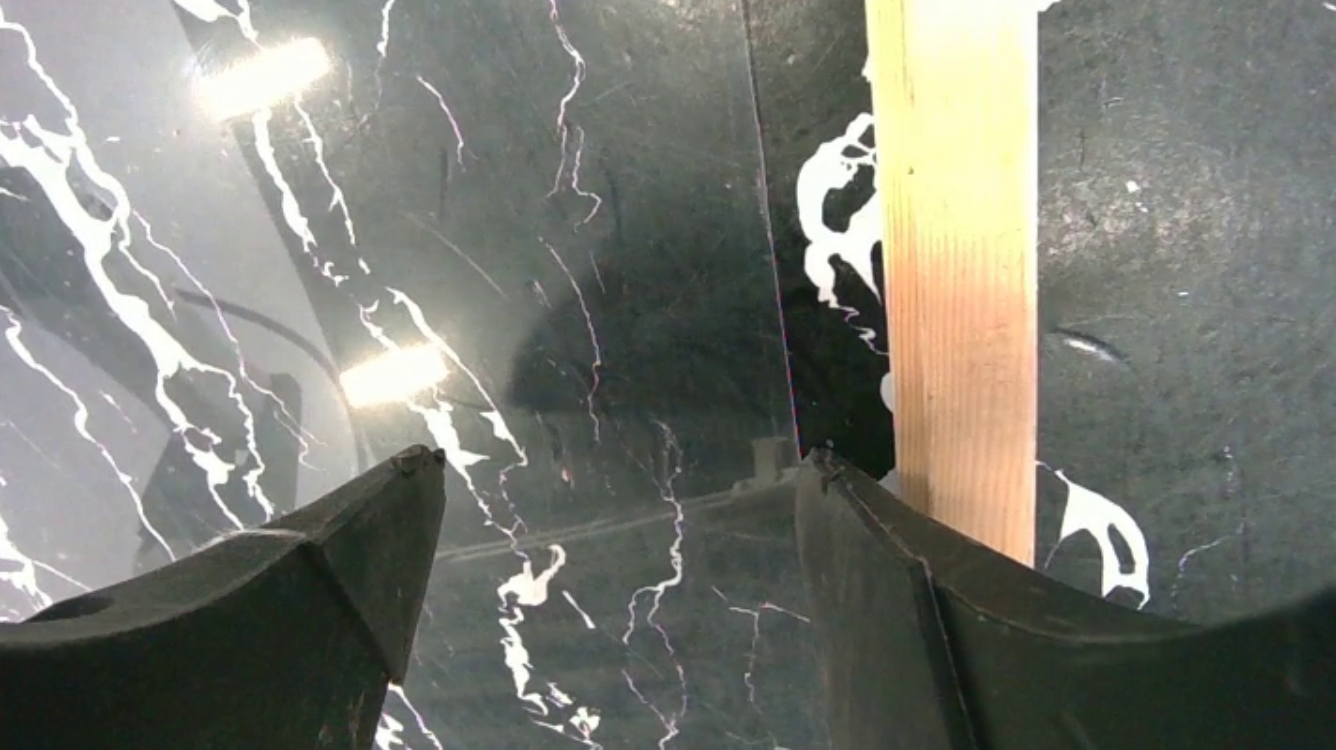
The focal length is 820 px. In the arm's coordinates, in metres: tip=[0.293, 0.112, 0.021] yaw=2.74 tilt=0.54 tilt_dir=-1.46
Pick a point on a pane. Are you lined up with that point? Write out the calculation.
Pane: pixel (346, 173)
Going straight down, the gripper lands at: (629, 438)
Error right in the picture ≈ -0.053 m
Error up in the picture ≈ 0.049 m
Picture right, in the arm's axes = (cos(yaw), sin(yaw)) = (cos(2.74), sin(2.74)) = (-0.920, 0.391)
Picture up, in the arm's axes = (-sin(yaw), cos(yaw)) = (-0.391, -0.920)
Move = error right × picture right + error up × picture up = -0.053 × (-0.920, 0.391) + 0.049 × (-0.391, -0.920) = (0.030, -0.066) m
Target = tip + move = (0.293, 0.112) + (0.030, -0.066) = (0.323, 0.046) m
Length of the move = √(0.030² + (-0.066)²) = 0.072 m
Lined up (within 0.02 m)? 0.072 ≥ 0.02, so no
